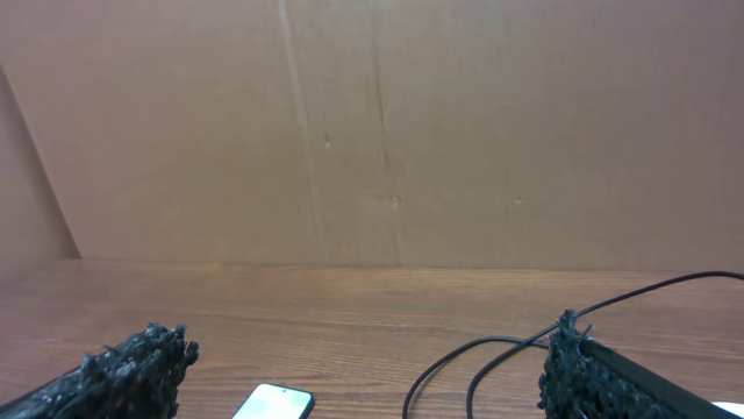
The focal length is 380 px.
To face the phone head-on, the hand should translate 10 centimeters to the left and 29 centimeters down.
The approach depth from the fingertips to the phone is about 21 centimeters.
